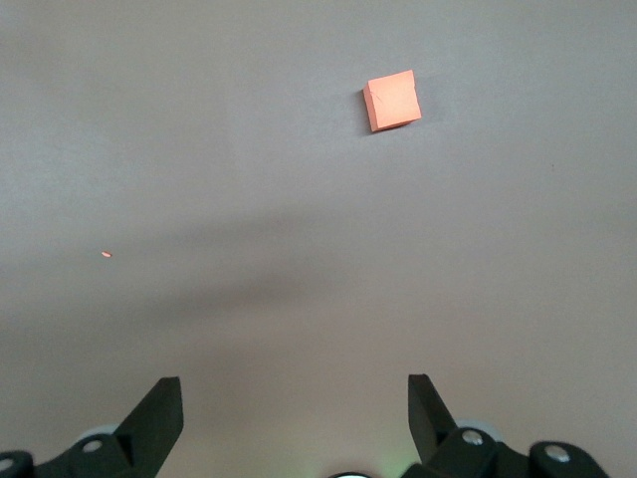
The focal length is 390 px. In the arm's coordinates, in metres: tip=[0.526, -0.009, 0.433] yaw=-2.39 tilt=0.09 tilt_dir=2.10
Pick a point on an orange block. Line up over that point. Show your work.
Orange block: pixel (390, 95)
Spot straight below the gripper: (316, 222)
Offset right in the picture: about 0.102 m
Offset up in the picture: about 0.178 m
Picture right, in the arm's axes = (cos(yaw), sin(yaw)) = (cos(-2.39), sin(-2.39)) = (-0.731, -0.683)
Picture up, in the arm's axes = (-sin(yaw), cos(yaw)) = (0.683, -0.731)
Move = offset right * picture right + offset up * picture up = 0.102 * (-0.731, -0.683) + 0.178 * (0.683, -0.731) = (0.047, -0.200) m
New position = tip + move = (0.526, -0.009) + (0.047, -0.200) = (0.573, -0.209) m
Distance to move = sqrt(0.047^2 + (-0.200)^2) = 0.205 m
Lined up before moving (within 0.02 m)? 0.205 >= 0.02, so no
